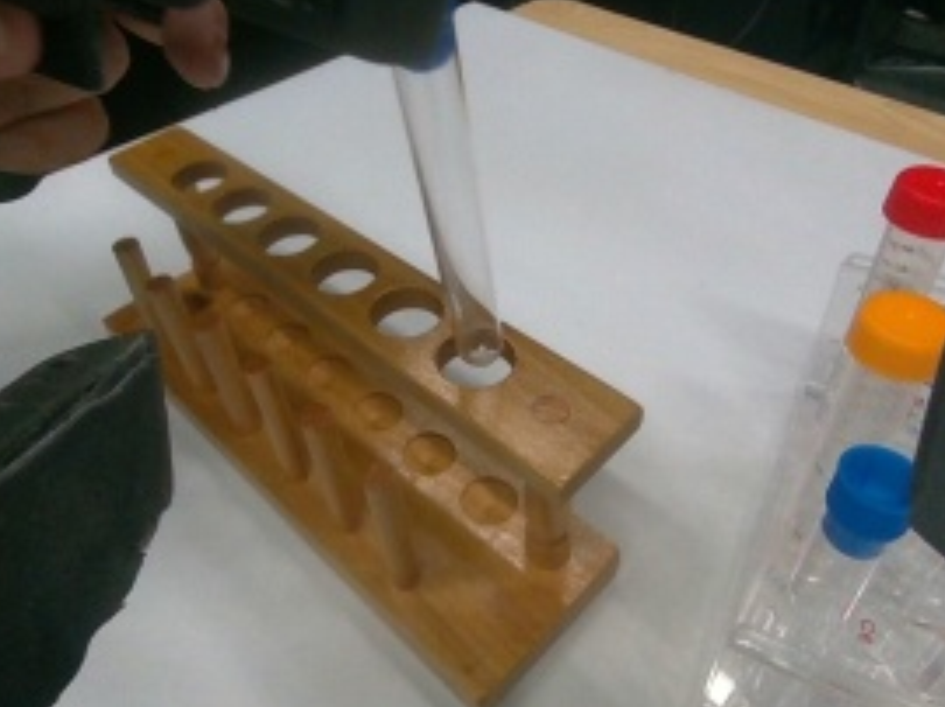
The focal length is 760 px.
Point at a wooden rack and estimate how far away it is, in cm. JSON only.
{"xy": [418, 467], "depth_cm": 27.7}
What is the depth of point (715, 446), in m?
0.295
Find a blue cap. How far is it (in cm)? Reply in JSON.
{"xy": [866, 519], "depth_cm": 14.4}
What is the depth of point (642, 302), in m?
0.358
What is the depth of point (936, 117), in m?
0.509
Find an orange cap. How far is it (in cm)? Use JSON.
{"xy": [901, 327], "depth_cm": 16.9}
